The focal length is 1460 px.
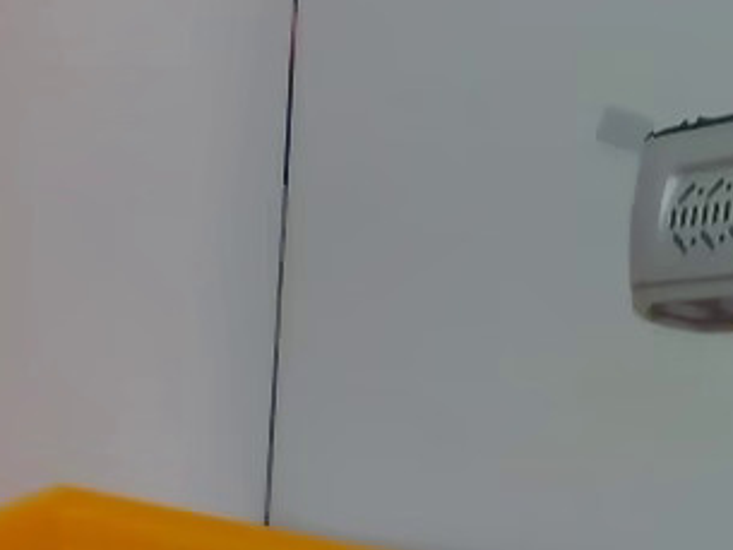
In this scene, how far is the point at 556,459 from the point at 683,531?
3.20 inches

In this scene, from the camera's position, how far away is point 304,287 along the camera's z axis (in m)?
0.856

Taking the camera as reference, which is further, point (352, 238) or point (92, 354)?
point (352, 238)

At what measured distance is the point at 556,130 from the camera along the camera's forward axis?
79.8cm

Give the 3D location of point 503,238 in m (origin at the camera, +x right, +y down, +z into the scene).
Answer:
(0.076, -0.020, 0.814)

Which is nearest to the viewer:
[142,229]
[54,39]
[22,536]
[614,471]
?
[22,536]

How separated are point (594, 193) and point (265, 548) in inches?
13.87

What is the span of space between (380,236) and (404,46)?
10.7 centimetres

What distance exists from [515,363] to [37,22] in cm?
33.7

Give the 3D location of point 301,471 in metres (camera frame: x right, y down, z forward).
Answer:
(-0.038, 0.117, 0.870)

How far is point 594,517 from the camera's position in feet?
2.671

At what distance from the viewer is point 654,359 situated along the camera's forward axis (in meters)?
0.794

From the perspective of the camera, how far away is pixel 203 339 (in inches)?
30.65

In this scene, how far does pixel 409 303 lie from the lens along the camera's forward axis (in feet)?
2.743

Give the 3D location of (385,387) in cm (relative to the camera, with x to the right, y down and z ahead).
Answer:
(1.1, 6.6, 84.7)

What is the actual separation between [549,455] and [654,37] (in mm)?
239

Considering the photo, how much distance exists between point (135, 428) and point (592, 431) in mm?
254

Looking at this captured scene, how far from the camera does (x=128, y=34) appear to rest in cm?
67.7

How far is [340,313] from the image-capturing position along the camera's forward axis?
850 mm

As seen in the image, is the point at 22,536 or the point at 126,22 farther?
the point at 126,22

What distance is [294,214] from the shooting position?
852 millimetres

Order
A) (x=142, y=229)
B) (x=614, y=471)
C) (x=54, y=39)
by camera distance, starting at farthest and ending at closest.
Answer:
1. (x=614, y=471)
2. (x=142, y=229)
3. (x=54, y=39)

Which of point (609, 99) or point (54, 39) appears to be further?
point (609, 99)
